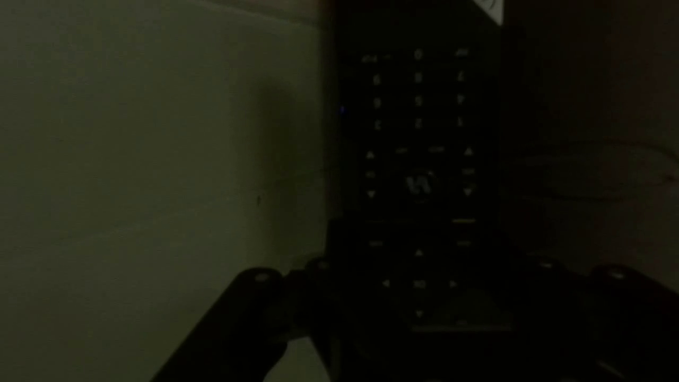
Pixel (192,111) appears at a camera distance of 0.169 m.
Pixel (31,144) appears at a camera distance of 0.128 m.
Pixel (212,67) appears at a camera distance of 0.173 m.
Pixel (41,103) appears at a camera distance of 0.129 m.
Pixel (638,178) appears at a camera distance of 0.213 m.
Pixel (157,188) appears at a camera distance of 0.163 m.
